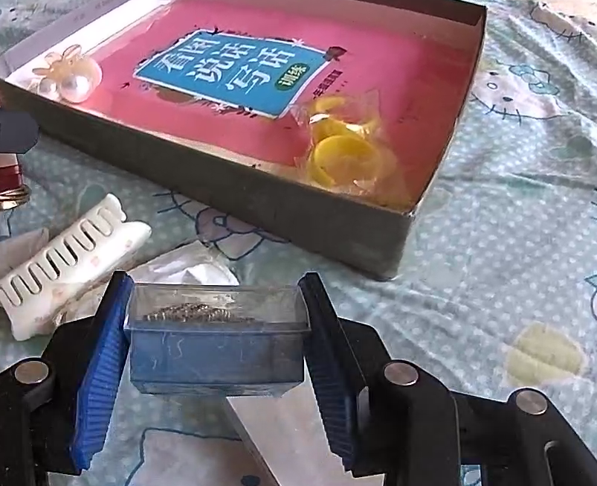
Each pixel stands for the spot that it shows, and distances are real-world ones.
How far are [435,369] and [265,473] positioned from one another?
74 millimetres

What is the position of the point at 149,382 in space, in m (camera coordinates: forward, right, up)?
(0.104, -0.035, -0.035)

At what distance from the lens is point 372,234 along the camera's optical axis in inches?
6.99

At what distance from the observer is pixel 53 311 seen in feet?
0.529

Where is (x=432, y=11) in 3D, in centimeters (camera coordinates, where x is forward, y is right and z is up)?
(30.6, 10.9, 16.9)

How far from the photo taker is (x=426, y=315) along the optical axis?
0.182 meters

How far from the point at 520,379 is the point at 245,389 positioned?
0.114m

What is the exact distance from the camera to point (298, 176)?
0.229 metres

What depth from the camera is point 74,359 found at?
0.083m

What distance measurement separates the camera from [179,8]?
372mm

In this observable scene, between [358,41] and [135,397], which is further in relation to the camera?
[358,41]

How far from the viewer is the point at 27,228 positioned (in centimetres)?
21.4

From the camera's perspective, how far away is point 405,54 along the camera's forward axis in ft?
0.999

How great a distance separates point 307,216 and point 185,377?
9.8cm

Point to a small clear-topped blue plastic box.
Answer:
(218, 347)

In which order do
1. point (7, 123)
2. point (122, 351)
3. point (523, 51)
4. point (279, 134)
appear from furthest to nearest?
point (523, 51), point (279, 134), point (7, 123), point (122, 351)

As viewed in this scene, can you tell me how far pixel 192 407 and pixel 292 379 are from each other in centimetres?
7.3

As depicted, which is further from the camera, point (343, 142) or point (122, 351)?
point (343, 142)
